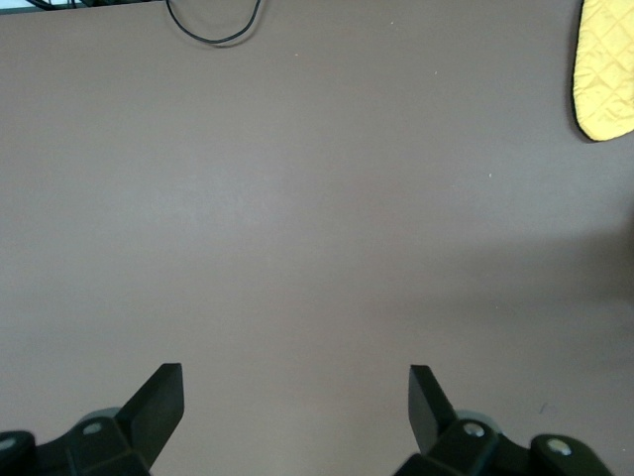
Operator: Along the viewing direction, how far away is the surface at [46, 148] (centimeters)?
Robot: About 63.4 centimeters.
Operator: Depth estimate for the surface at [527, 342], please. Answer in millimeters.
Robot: About 599 millimeters.
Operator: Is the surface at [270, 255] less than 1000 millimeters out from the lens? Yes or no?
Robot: Yes.
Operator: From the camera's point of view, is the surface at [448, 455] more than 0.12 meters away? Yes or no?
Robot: No.
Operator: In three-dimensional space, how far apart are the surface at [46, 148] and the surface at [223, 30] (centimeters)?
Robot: About 35.3 centimeters.
